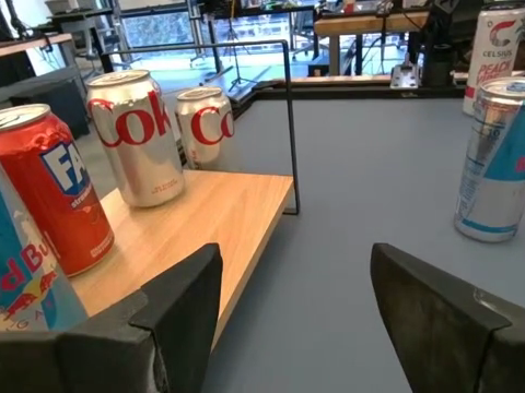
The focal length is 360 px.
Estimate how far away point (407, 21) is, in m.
2.07
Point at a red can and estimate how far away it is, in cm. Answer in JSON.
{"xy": [25, 134], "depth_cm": 22.7}
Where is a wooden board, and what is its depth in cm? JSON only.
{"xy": [224, 213], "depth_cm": 33.0}
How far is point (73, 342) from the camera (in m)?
0.04
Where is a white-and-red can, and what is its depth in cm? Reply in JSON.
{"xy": [499, 23], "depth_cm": 51.3}
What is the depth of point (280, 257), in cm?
34.4
